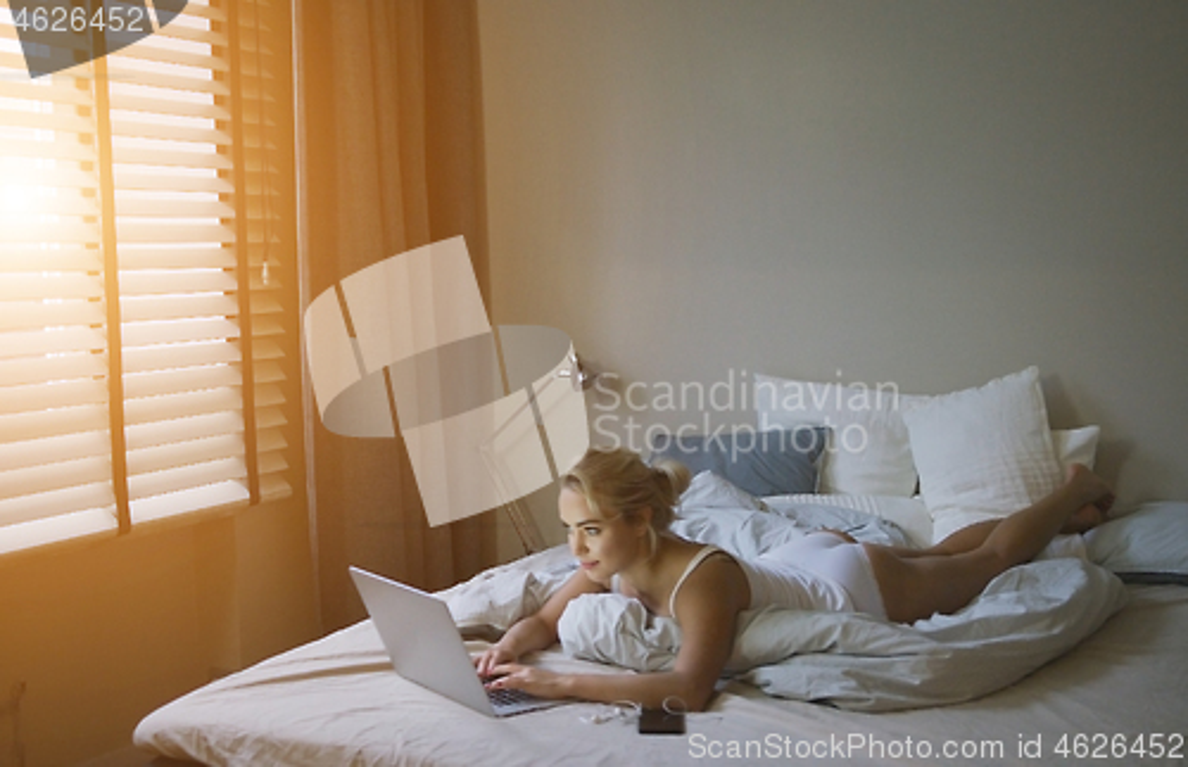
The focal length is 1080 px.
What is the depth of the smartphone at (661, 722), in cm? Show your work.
Edge pixels: (637, 721), (685, 722)
True size across the view: about 8.0 cm
Size in pixels = sqrt((685 - 637)^2 + (722 - 721)^2) = 48 px
Depth = focal length * true size / size in pixels = 1080 * 8.0 / 48 = 180.0 cm
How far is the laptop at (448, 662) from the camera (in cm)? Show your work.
Edge pixels: (350, 567), (520, 714)
True size across the view: about 39.7 cm
Size in pixels = sqrt((520 - 350)^2 + (714 - 567)^2) = 225 px
Depth = focal length * true size / size in pixels = 1080 * 39.7 / 225 = 190.6 cm
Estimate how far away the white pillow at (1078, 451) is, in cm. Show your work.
Edge pixels: (1051, 433), (1100, 433)
True size across the view: about 13.1 cm
Size in pixels = 1100 - 1051 = 49 px
Depth = focal length * true size / size in pixels = 1080 * 13.1 / 49 = 288.7 cm
